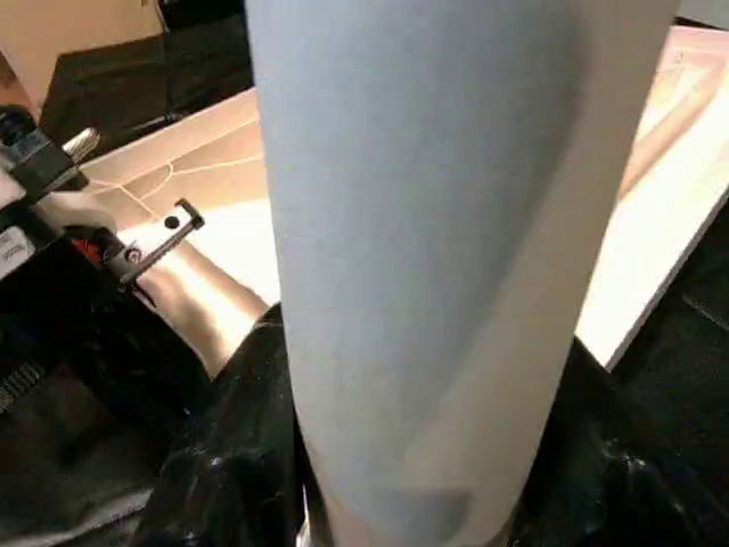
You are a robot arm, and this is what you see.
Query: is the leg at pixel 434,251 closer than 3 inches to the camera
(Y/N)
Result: Y
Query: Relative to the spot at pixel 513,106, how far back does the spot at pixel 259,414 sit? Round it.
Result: 1 inch
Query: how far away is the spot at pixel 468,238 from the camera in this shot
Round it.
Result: 2 inches
